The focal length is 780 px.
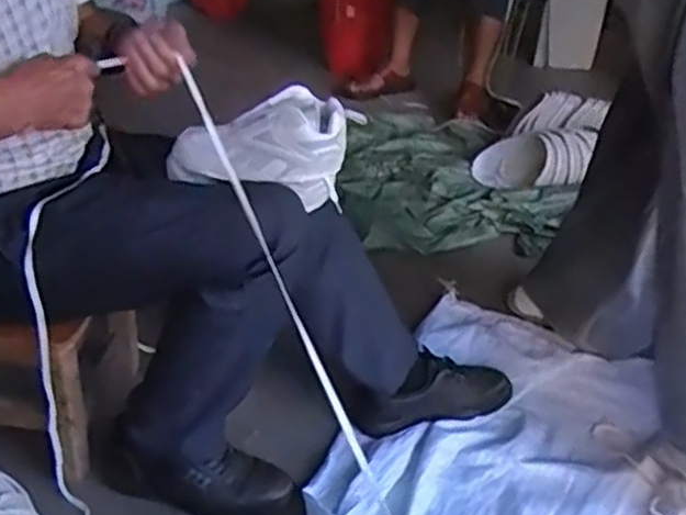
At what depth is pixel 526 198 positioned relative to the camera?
2.137 metres

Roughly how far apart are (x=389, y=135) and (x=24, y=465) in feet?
6.093

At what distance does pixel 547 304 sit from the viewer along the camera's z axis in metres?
1.629

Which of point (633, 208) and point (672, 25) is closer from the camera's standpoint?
point (672, 25)

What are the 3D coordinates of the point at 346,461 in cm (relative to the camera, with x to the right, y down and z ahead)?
(0.4, 32.4, 124.6)

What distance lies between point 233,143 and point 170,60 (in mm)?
149

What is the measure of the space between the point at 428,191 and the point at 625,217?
0.852 metres

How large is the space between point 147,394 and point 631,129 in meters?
0.939

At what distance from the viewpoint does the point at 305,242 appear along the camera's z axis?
1042 millimetres

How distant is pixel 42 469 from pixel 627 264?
106.7 cm

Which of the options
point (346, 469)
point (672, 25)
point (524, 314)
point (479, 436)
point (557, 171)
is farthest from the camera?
point (557, 171)

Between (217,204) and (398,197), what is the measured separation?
4.046 feet

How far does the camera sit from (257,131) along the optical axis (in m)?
1.064

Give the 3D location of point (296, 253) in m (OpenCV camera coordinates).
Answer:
(-0.061, -0.006, 1.015)

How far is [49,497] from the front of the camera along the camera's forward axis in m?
1.275

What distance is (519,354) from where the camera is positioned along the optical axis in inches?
59.45

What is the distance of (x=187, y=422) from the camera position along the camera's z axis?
115.8 centimetres

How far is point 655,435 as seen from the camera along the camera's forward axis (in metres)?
1.323

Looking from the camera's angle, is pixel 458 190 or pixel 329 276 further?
pixel 458 190

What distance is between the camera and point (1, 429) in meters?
1.264

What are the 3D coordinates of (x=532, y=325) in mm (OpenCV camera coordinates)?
(390, 140, 1631)

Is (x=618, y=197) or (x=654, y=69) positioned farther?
(x=618, y=197)

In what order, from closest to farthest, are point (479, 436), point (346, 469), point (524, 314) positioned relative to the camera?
point (346, 469), point (479, 436), point (524, 314)
